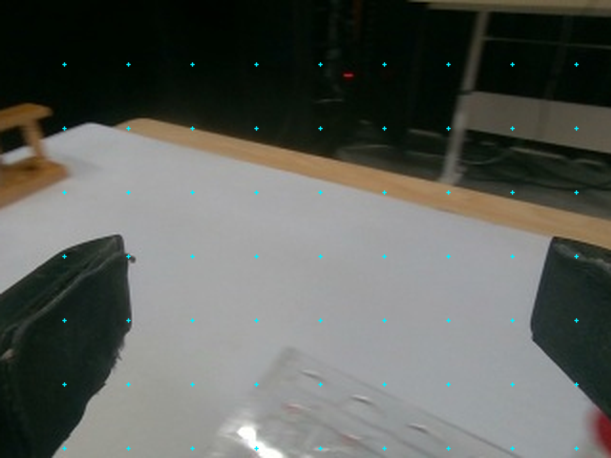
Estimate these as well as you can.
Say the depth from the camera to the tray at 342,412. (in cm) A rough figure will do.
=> 17
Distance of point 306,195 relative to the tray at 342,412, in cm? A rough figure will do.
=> 31
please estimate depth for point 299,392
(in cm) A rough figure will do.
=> 17
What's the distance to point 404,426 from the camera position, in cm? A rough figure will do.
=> 16
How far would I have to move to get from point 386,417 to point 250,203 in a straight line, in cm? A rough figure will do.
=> 31
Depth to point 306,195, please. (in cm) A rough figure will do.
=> 45
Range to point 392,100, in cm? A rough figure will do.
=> 179
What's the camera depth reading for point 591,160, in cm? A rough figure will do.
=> 190
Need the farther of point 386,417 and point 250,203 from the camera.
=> point 250,203
